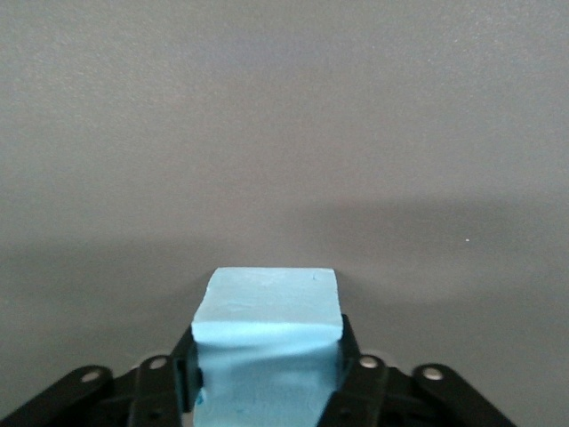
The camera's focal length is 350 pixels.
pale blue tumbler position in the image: Pale blue tumbler not found
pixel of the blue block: 267,343
